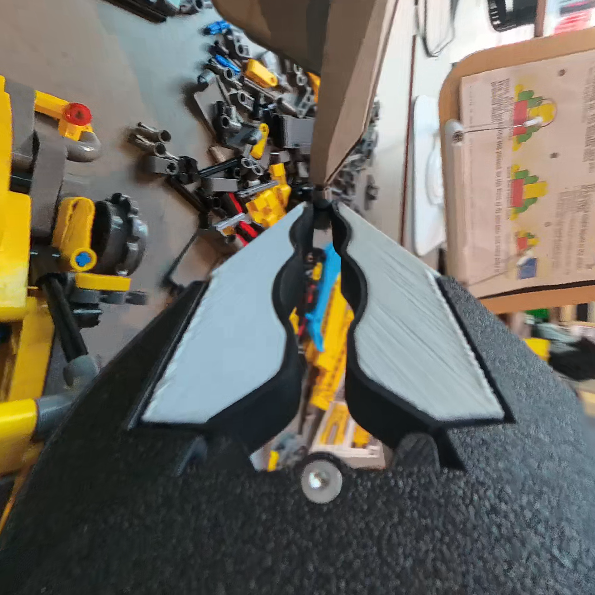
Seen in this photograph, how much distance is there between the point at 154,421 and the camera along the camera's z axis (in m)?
0.07

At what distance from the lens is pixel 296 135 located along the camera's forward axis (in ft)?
0.85

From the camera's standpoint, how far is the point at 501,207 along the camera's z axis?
0.41 metres

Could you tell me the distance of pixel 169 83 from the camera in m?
0.18

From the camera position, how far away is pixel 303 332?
1.034ft

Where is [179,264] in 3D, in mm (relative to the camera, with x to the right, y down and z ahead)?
(-65, -20, 208)

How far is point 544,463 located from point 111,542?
0.06 m

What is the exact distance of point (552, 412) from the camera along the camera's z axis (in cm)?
6.6

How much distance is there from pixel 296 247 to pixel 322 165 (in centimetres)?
3.7

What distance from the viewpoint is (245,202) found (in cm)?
23.8

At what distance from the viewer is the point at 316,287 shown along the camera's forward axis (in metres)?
0.32

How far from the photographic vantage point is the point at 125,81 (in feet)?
0.55

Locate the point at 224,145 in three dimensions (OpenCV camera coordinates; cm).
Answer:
(-4.3, -9.3, 21.2)

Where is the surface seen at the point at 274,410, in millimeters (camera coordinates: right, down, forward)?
(-4, 21, 74)
